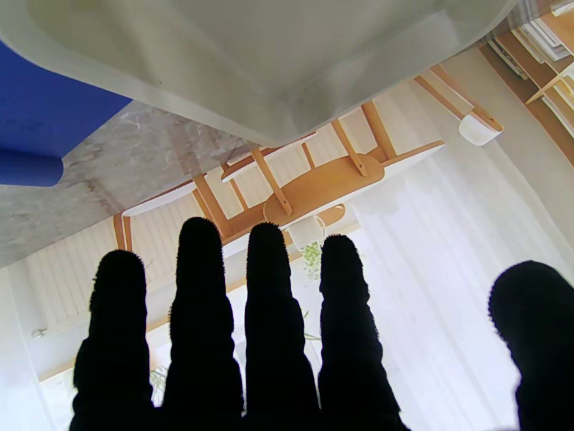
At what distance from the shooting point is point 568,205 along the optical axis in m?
0.42

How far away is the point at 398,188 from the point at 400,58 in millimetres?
185

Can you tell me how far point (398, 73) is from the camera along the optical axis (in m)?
0.31

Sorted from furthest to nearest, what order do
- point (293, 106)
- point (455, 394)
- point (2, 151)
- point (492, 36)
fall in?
point (492, 36) → point (455, 394) → point (293, 106) → point (2, 151)

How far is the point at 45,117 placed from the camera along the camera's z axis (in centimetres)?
18.4

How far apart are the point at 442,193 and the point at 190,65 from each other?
376 millimetres

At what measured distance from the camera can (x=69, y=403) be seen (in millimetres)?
435

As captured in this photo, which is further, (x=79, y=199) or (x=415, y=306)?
(x=415, y=306)

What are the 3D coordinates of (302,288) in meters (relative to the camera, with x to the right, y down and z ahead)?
(0.020, 0.097, 0.429)

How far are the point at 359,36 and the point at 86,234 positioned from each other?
0.45 metres

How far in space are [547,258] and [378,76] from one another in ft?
1.04

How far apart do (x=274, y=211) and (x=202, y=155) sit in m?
0.12

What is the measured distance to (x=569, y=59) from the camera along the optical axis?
0.47 meters

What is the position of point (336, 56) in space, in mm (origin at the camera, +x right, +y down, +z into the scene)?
(43, -139, 287)

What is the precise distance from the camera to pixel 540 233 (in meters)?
0.41

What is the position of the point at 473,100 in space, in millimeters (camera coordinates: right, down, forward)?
(270, -165, 471)

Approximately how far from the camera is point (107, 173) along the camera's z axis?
1.055 feet

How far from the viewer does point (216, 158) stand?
436mm

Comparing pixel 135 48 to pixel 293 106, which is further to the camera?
pixel 293 106

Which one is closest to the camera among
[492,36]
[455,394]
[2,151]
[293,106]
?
[2,151]

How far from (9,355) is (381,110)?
62.7cm

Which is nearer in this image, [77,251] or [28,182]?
[28,182]

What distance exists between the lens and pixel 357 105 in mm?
329
